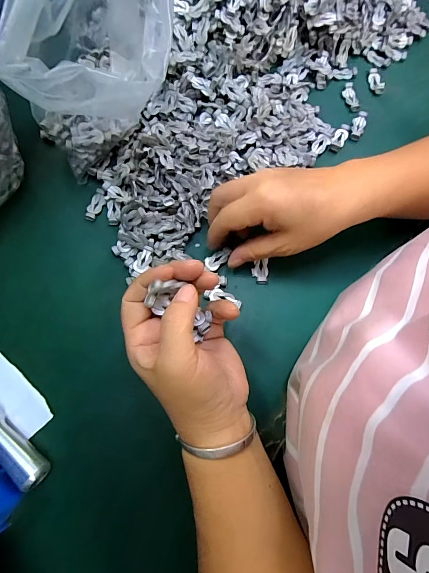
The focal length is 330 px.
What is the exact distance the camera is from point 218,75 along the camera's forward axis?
36.2 centimetres

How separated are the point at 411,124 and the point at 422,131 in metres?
0.01

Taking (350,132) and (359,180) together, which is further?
(350,132)

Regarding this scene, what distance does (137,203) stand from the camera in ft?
1.03

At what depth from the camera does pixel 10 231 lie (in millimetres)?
321

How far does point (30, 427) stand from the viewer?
0.27 meters

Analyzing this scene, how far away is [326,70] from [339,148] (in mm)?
98

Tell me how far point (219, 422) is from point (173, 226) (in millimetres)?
185

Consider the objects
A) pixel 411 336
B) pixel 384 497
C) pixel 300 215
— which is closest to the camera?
pixel 384 497

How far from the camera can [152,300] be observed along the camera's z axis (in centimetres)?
22.2

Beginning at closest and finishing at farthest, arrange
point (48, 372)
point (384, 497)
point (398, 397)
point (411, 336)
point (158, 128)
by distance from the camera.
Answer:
point (384, 497) < point (398, 397) < point (411, 336) < point (48, 372) < point (158, 128)

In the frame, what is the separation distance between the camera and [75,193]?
1.105 ft

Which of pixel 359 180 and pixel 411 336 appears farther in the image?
pixel 359 180

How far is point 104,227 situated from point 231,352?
18.1 centimetres

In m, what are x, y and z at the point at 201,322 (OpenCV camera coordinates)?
(-0.009, 0.026, 0.237)

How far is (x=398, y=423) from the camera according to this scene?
14.3 cm

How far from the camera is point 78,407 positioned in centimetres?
27.5

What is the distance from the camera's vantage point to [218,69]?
36.0cm

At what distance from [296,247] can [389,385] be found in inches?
5.23

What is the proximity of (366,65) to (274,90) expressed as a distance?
0.12m

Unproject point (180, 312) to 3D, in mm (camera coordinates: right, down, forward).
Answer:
(-21, 16, 200)

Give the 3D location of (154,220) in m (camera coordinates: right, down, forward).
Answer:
(-0.057, -0.064, 0.313)

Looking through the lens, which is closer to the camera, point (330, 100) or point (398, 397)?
point (398, 397)
